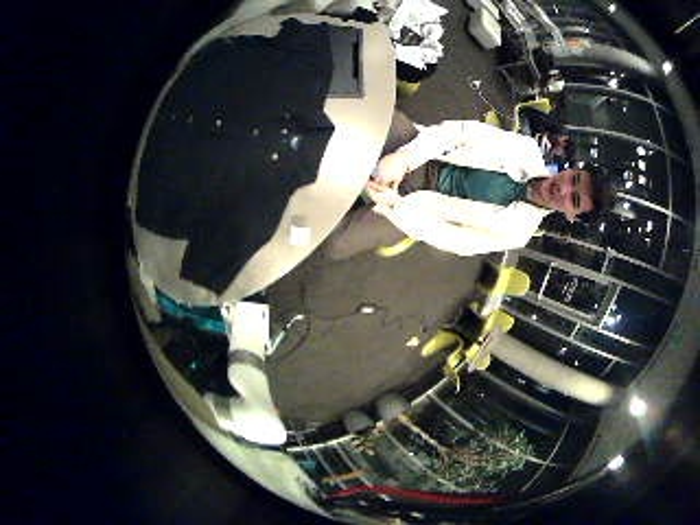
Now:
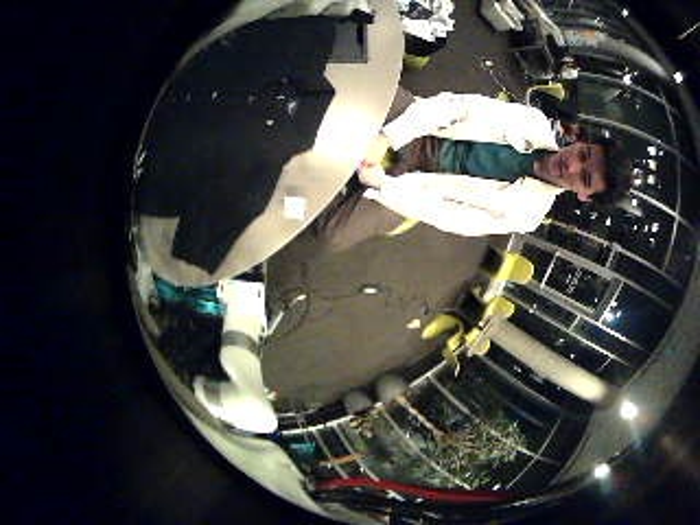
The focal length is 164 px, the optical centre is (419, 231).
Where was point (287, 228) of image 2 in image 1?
[293, 254]
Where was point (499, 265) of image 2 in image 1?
[495, 280]
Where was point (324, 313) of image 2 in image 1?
[323, 333]
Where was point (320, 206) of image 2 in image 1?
[323, 234]
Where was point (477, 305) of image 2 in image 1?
[476, 320]
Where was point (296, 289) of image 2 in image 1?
[294, 309]
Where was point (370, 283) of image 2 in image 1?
[368, 302]
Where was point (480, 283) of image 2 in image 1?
[477, 299]
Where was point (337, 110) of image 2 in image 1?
[337, 145]
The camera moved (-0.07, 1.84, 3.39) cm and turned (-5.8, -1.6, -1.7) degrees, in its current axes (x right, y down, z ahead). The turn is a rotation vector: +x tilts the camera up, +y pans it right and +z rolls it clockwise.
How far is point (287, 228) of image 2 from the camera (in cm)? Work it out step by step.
In image 1: (293, 254)
Lens distortion: too large to triangulate
Depth ~ 26.4 cm
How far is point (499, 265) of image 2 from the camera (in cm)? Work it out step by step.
In image 1: (495, 280)
Lens distortion: small
With the camera's turn undone = (495, 280) rotated by (5.8, 1.6, 1.7) degrees = (497, 265)
Shift in x = 497 - 499 = -2 px, too small to triangulate
Depth ~ 238.5 cm
